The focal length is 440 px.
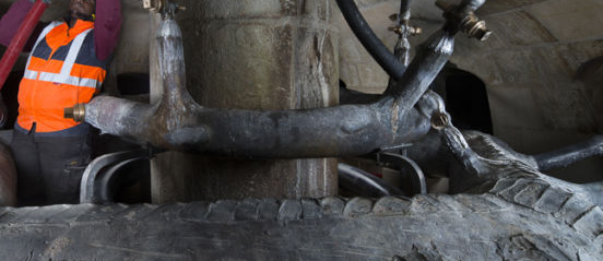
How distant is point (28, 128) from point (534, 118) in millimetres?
4580

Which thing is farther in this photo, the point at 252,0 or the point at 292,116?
the point at 252,0

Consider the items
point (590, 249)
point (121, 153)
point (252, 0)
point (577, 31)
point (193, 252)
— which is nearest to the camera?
point (193, 252)

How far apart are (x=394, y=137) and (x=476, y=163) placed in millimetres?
431

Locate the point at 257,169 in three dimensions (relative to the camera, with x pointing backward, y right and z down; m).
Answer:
(-1.92, -0.21, 0.17)

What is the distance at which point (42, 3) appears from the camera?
7.83 feet

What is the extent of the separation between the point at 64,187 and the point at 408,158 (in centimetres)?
212

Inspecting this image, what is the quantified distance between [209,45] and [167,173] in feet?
2.35

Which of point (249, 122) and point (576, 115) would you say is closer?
point (249, 122)

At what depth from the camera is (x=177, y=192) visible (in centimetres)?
213

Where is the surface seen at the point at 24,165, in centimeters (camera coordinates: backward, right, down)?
(-255, -180, 24)

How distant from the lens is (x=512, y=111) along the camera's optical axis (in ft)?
16.3

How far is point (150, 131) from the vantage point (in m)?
1.53

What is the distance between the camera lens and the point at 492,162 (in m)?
1.96

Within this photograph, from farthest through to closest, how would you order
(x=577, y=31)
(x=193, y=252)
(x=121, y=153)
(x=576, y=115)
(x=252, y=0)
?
1. (x=576, y=115)
2. (x=577, y=31)
3. (x=121, y=153)
4. (x=252, y=0)
5. (x=193, y=252)

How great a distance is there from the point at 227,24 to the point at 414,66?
798 mm

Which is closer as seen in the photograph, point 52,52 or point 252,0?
point 252,0

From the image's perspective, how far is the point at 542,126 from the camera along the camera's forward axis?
479 centimetres

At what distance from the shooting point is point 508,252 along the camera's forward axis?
4.24 ft

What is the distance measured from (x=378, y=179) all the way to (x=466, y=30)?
5.60ft

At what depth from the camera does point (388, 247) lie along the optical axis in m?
1.23

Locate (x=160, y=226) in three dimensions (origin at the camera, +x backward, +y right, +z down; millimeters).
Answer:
(-1185, -401, 269)

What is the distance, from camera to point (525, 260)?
4.19 ft
